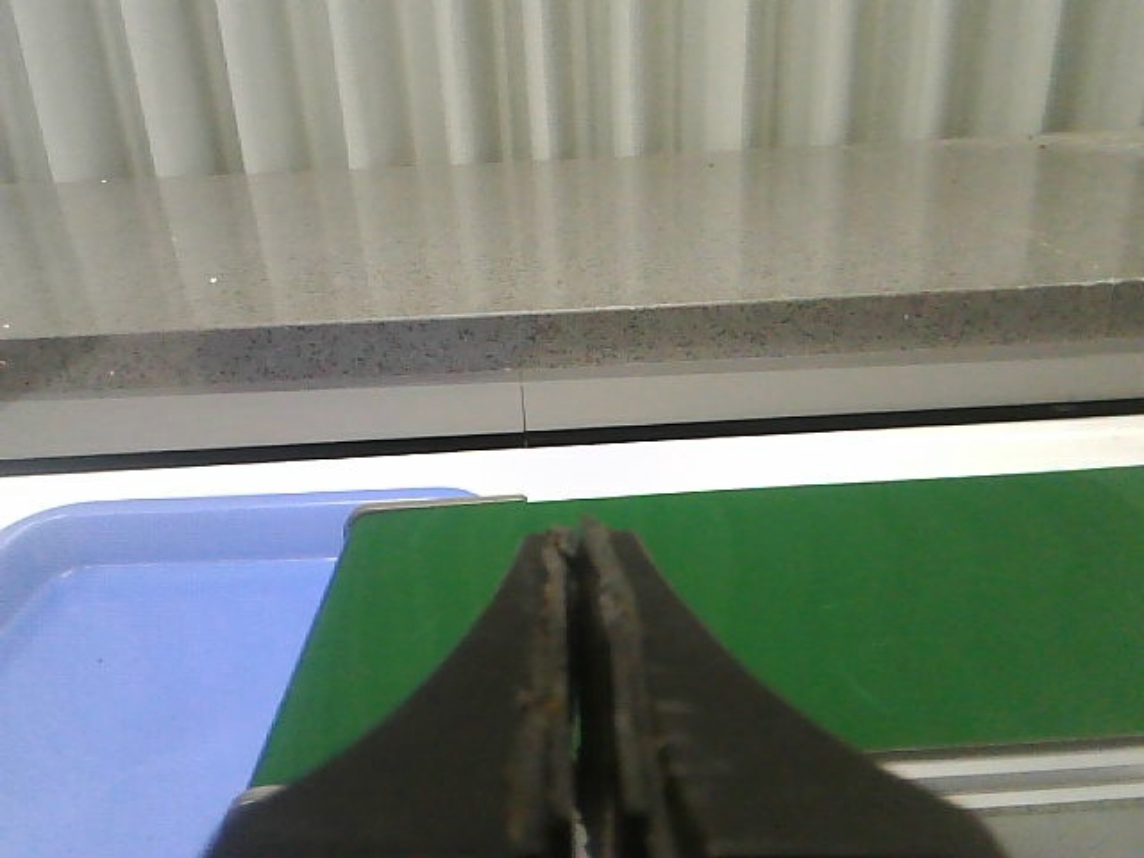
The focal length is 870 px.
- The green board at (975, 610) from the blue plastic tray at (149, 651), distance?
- 0.354 meters.
